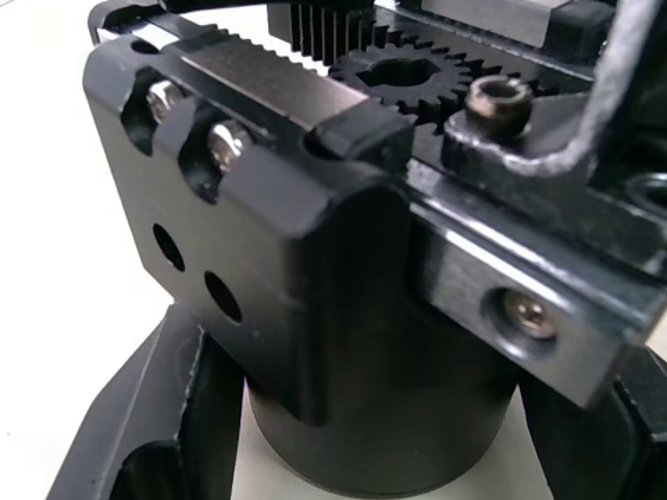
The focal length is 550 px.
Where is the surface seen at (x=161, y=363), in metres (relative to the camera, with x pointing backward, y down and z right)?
(-0.066, 0.014, -0.021)

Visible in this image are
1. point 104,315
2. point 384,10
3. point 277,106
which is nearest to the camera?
point 277,106

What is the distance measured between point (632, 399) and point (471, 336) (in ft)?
0.064

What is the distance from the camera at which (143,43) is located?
64 mm

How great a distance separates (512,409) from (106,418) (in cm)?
6.8

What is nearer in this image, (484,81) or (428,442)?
(484,81)

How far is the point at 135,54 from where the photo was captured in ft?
0.199

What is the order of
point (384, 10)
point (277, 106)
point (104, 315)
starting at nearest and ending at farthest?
point (277, 106), point (384, 10), point (104, 315)

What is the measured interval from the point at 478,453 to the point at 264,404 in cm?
3.7

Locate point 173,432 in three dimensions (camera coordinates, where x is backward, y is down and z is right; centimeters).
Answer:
(-5.8, 2.0, -1.7)

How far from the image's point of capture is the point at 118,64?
60mm

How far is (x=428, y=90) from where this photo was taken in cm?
6.1

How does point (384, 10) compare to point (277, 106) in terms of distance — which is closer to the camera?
point (277, 106)

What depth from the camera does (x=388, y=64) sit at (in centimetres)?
6.7

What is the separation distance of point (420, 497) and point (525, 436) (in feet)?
0.070

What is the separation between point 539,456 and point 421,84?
0.180 feet

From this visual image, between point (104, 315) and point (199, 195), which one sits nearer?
point (199, 195)

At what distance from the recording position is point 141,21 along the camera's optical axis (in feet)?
0.222

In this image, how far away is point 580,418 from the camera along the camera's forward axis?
7.0cm

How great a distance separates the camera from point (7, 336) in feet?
0.358

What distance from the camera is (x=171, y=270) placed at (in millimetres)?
65

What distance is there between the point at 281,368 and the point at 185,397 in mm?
13

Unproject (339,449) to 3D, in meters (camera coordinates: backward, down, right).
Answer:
(-0.077, 0.028, 0.001)
